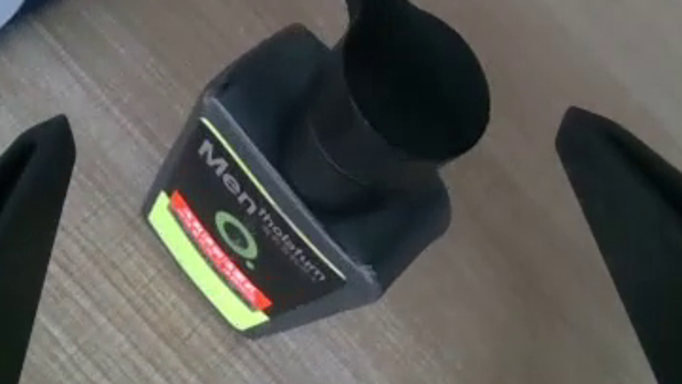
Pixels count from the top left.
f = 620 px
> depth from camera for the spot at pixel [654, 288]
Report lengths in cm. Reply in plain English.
Approximately 9.5 centimetres.
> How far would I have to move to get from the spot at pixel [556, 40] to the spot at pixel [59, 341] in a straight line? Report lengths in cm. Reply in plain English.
They're about 27.0 centimetres apart.
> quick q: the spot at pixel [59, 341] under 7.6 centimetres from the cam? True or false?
false
